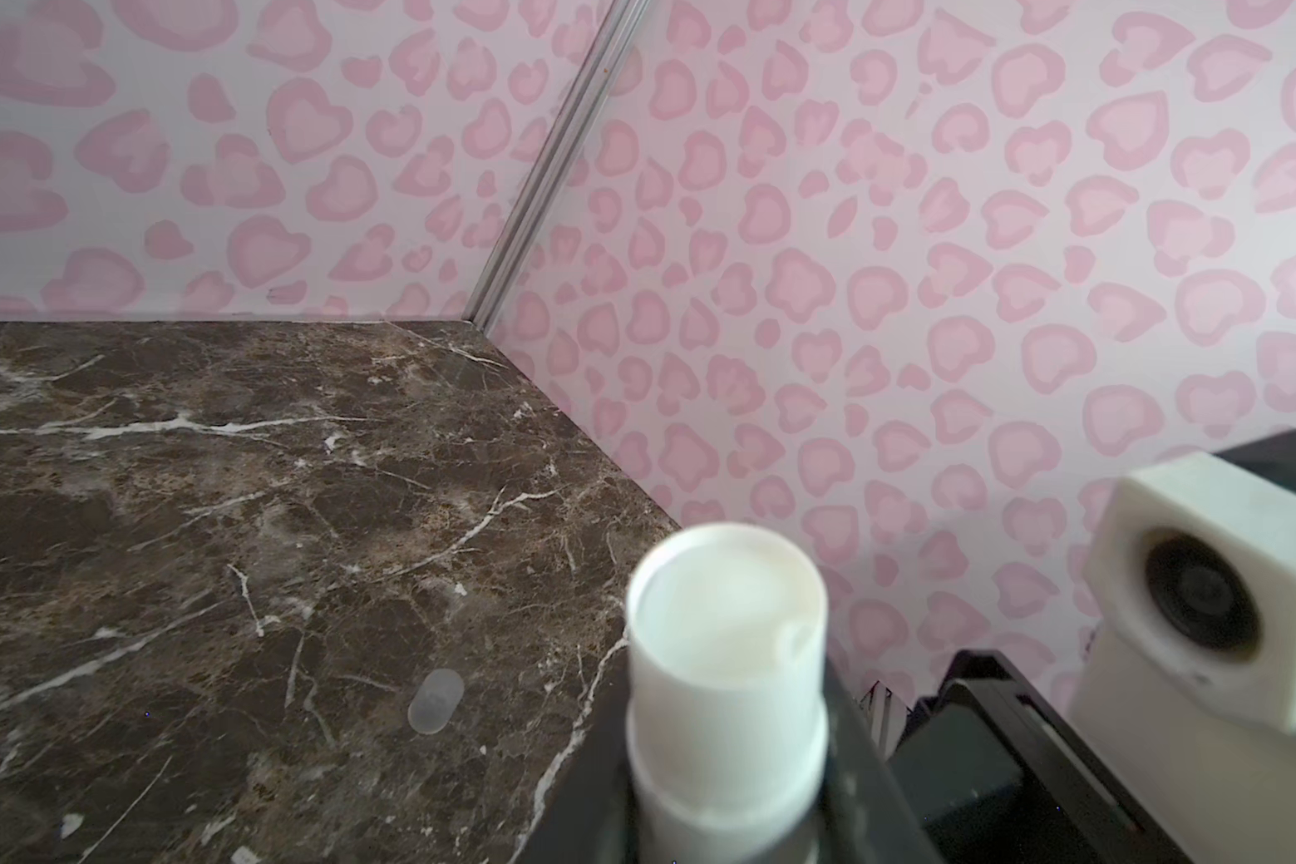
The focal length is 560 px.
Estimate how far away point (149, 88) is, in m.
0.42
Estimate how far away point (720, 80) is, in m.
0.72
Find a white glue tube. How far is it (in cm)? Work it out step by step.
Position in the image: (724, 591)
Edge pixels: (631, 693), (821, 693)
Apparent size = 821 - 631 = 190 px
True size ≈ 2.2 cm
Distance from the camera = focal length × true size / apparent size = 560 × 2.2 / 190 = 6.5 cm
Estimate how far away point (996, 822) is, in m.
0.13
